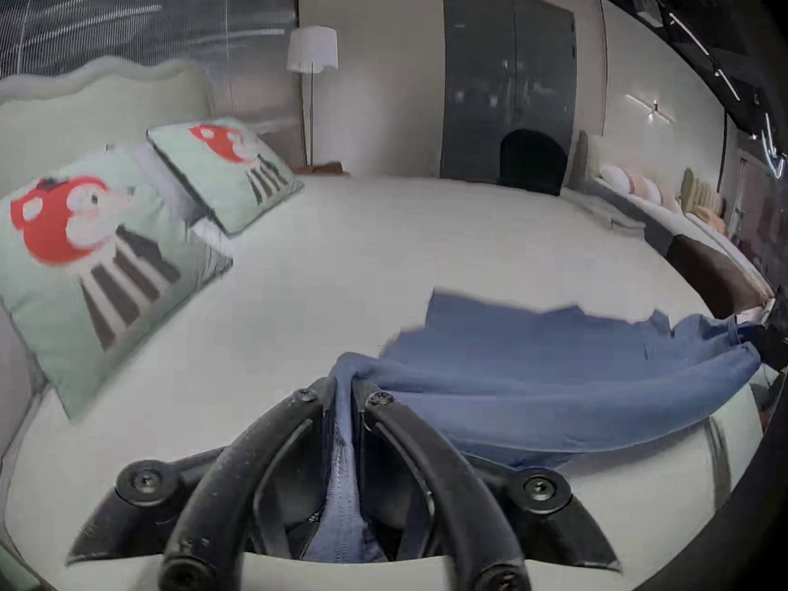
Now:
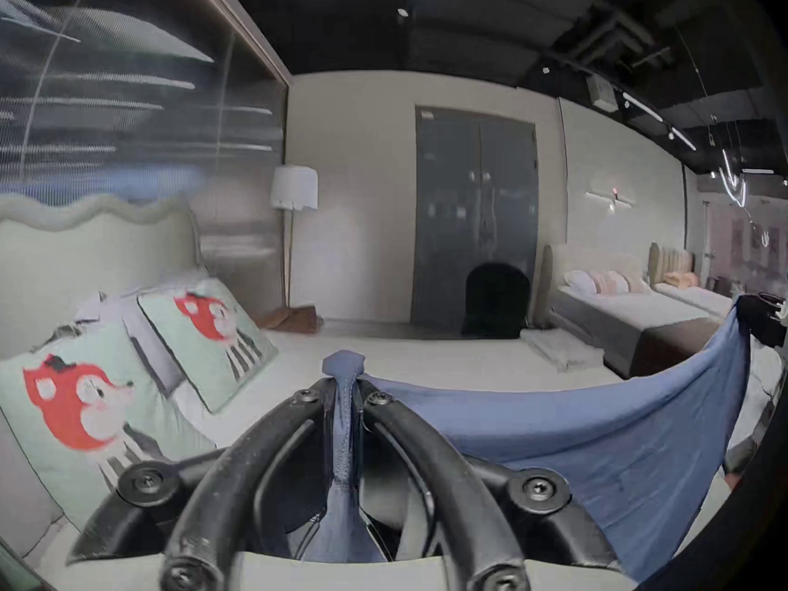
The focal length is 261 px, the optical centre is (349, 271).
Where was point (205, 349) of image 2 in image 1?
[222, 170]
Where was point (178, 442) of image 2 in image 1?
[185, 248]
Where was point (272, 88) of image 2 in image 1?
out of view
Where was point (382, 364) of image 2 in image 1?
[419, 194]
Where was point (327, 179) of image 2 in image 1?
[346, 52]
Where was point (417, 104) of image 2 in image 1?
out of view
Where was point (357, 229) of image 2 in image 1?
[382, 95]
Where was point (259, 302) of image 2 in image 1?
hidden
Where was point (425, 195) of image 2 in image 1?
[455, 63]
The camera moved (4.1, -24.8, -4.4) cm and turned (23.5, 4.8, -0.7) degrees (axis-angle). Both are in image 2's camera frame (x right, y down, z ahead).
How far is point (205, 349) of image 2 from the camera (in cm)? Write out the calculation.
Same point in image 1: (222, 170)
Lens distortion: too large to triangulate
Depth ≈ 69.2 cm
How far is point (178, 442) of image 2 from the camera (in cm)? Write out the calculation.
Same point in image 1: (185, 248)
Lens distortion: too large to triangulate
Depth ≈ 40.0 cm
